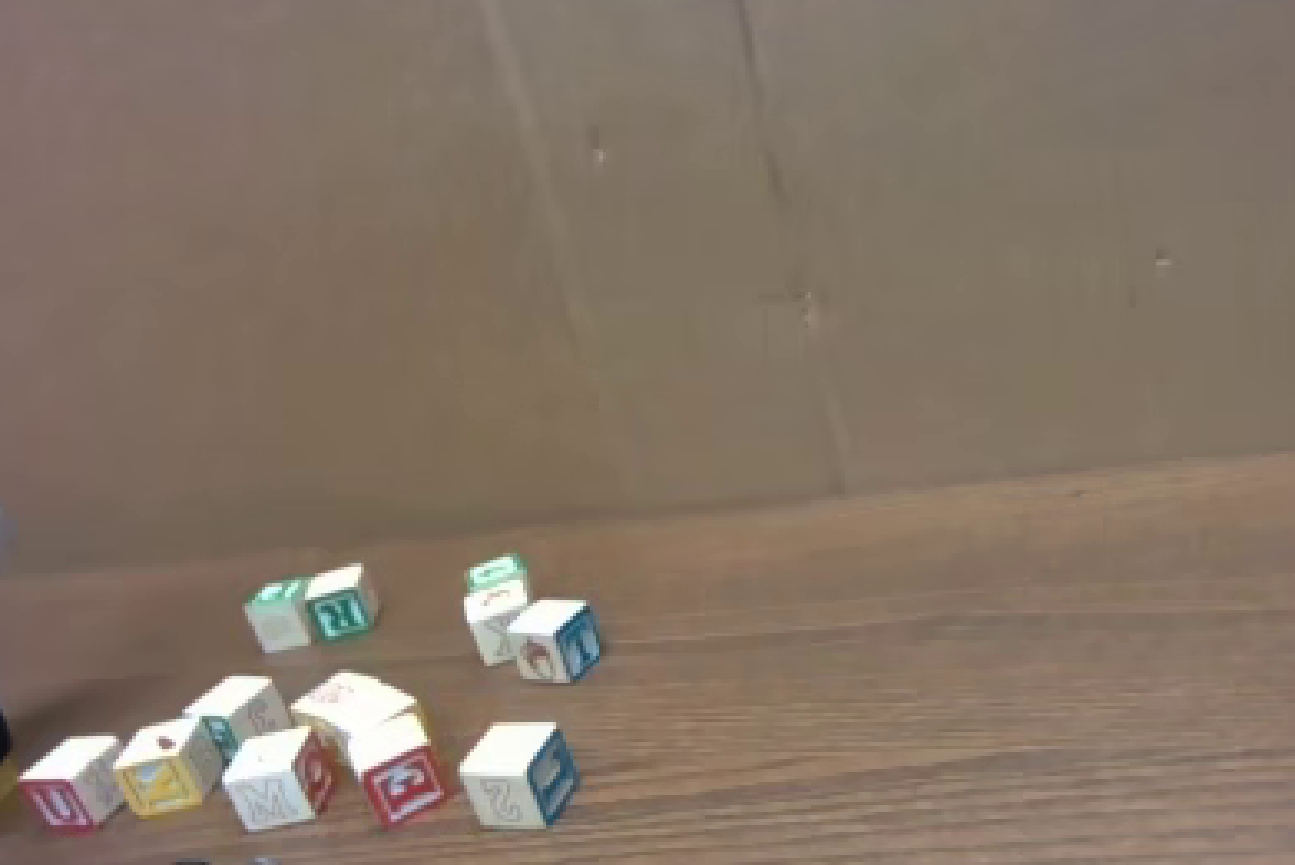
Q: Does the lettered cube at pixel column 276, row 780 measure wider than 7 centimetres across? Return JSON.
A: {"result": false}
